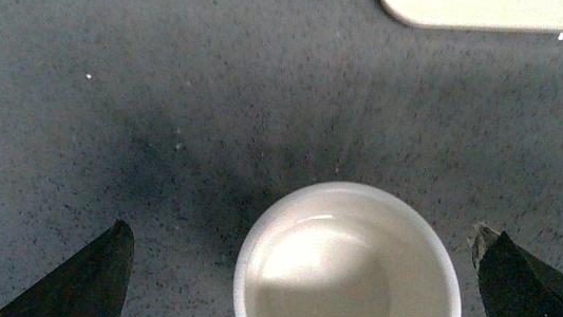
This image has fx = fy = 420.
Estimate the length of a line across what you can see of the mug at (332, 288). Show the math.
Real size ≈ 9.2 cm
Edges: (233, 288), (458, 288)
Apparent size = 458 − 233 = 225 px
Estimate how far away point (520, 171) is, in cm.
26.7
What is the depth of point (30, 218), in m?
0.276
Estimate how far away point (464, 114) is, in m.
0.282
